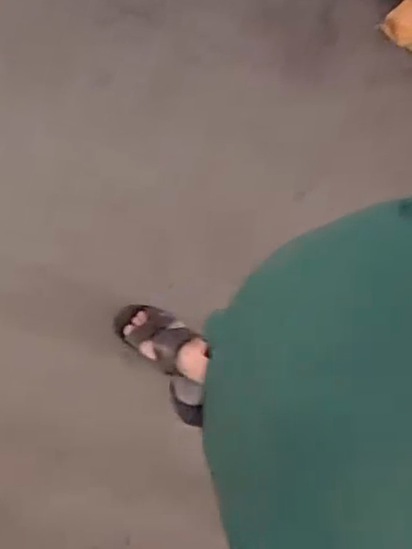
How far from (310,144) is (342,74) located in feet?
0.781

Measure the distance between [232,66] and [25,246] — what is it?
83.2cm

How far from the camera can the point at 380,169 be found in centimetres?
207.8

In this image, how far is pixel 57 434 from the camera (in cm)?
168.8

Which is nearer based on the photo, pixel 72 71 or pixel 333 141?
pixel 72 71

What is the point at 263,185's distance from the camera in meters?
2.079

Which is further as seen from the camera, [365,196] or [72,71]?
[365,196]

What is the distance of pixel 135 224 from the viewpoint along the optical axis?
2.041 meters

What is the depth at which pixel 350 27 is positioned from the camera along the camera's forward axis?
72.68 inches

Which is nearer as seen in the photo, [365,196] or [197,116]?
[197,116]

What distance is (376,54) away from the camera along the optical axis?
1.855 m

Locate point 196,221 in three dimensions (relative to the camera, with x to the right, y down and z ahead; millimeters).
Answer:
(-30, -174, 2061)

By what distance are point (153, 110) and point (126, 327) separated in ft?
2.333

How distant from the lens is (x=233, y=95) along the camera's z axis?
1.876 meters

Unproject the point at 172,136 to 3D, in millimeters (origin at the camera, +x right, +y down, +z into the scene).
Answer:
(-103, -423, 1943)

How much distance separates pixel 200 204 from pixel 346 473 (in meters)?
1.667

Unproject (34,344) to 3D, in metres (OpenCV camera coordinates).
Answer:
(-0.470, 0.187, 1.778)

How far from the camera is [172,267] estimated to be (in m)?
2.095

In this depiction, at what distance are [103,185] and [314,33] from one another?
783 mm

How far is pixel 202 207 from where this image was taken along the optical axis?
2.051m

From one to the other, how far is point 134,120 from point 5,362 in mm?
785
